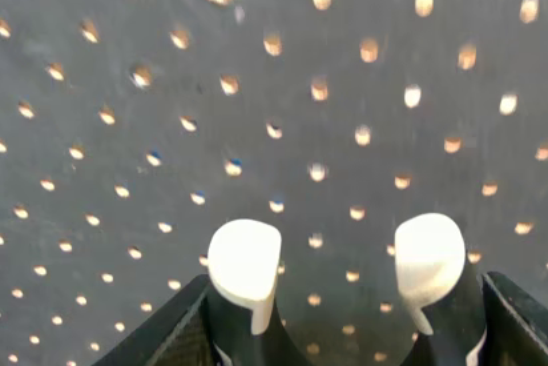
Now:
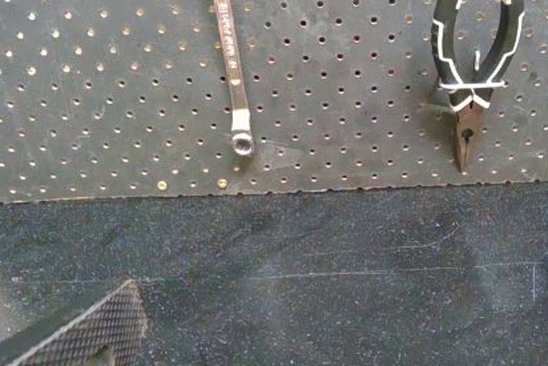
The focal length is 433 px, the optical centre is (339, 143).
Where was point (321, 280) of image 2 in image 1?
out of view
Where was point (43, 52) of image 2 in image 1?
out of view
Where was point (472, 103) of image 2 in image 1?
out of view
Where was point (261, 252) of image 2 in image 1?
out of view
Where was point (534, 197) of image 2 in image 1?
out of view
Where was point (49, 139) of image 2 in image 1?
out of view
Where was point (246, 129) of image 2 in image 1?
out of view
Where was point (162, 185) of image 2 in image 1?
out of view
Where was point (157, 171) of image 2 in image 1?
out of view
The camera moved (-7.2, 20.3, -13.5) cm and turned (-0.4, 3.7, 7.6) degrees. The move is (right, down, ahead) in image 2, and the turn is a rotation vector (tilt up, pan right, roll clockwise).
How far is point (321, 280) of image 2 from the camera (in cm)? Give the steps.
Match in image 1: out of view, so can't triangulate
Depth ≈ 29.2 cm
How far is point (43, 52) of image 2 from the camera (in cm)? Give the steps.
Match in image 1: out of view, so can't triangulate
Depth ≈ 31.9 cm
